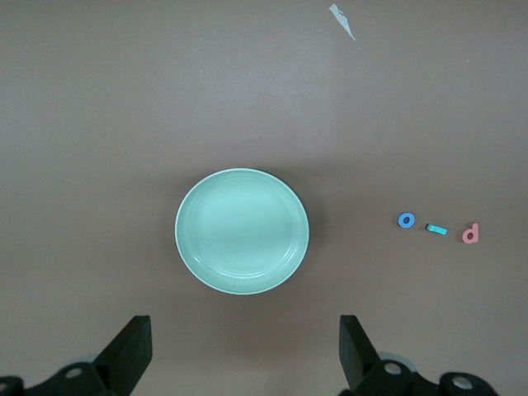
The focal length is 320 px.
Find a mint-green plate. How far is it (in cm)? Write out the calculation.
Location: (242, 230)
Endpoints: (175, 231), (308, 231)
Span in the image = 308 - 175 = 133 px
Actual span ~ 19.9 cm
Depth = focal length * actual span / span in the image = 320 * 19.9 / 133 = 47.9 cm
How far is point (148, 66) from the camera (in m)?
0.444
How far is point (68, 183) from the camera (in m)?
0.482
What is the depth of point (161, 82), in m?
0.449
